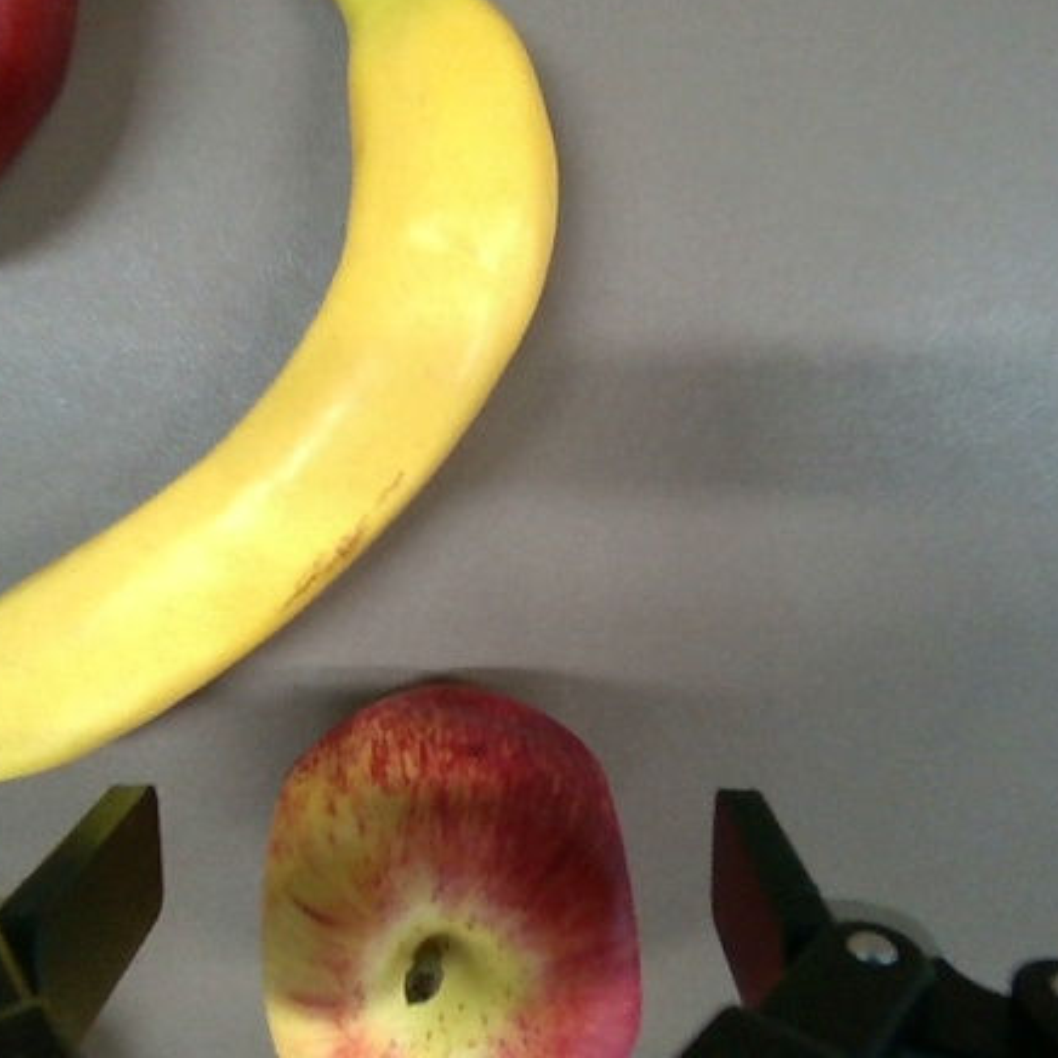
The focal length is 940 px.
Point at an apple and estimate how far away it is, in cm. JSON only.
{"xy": [452, 877], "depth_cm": 14.6}
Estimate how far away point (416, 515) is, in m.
0.202
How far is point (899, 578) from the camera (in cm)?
20.3
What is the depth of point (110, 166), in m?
0.195
